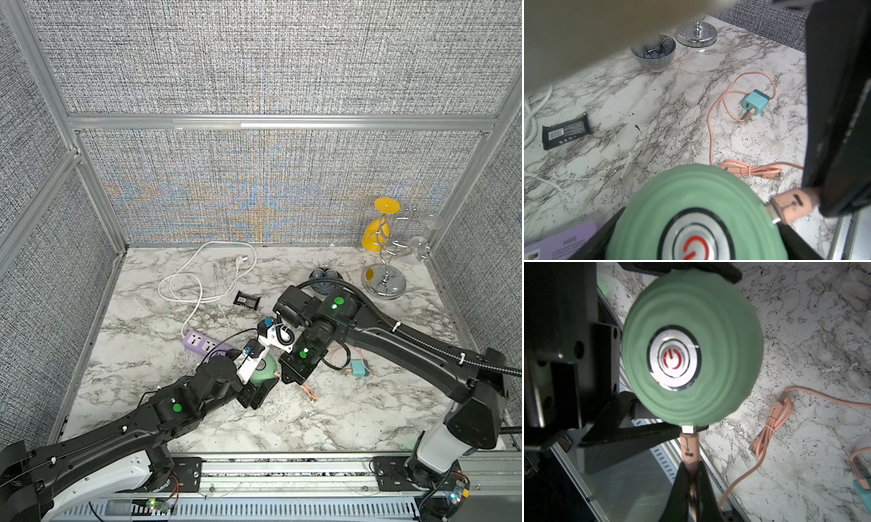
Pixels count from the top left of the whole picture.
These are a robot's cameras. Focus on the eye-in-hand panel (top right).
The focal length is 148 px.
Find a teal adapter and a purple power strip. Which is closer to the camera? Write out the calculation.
Teal adapter: pixel (754, 102), depth ≈ 31.4 cm
Purple power strip: pixel (555, 245), depth ≈ 17.1 cm
Depths: 17.1 < 31.4
Answer: purple power strip
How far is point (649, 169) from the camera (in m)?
0.253
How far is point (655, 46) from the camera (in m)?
0.411
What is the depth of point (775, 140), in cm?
29.3
